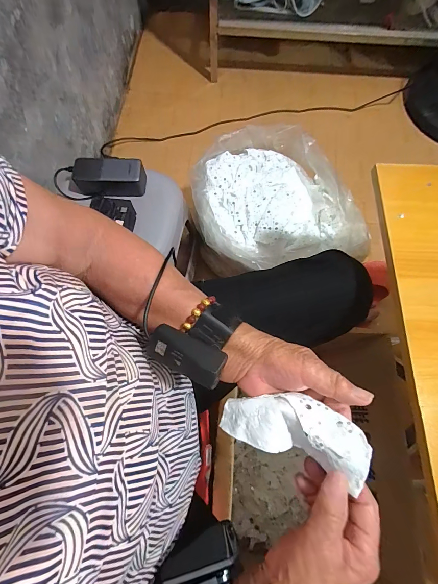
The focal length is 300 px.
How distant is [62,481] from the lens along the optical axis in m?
0.175

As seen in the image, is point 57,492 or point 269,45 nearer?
point 57,492

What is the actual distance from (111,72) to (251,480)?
1202mm

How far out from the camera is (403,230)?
1.163 feet

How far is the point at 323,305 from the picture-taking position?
375mm

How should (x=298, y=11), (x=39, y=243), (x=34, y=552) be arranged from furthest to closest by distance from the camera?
(x=298, y=11) > (x=39, y=243) > (x=34, y=552)

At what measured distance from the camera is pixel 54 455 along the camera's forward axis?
0.173 metres

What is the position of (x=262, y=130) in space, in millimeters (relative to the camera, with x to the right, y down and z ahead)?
(93, -348, 643)

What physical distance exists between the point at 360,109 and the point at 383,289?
641 mm

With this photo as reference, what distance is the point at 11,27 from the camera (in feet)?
1.823

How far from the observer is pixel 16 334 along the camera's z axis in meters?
0.164

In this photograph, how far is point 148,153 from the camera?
0.993 meters

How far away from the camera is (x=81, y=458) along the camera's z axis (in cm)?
18.4

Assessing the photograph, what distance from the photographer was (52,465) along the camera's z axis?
0.172 meters

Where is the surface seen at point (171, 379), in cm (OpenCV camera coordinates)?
(-5.1, 9.3, 31.7)

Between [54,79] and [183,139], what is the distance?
0.413 m

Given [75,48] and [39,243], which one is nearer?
[39,243]

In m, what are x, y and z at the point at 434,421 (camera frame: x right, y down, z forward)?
(0.207, 0.125, 0.286)

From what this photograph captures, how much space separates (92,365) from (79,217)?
0.504 ft

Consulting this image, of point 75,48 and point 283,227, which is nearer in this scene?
point 283,227

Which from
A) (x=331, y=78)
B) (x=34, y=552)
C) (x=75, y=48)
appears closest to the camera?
(x=34, y=552)

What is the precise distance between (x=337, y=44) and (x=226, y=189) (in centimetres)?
76.8

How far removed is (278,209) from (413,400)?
0.432 metres
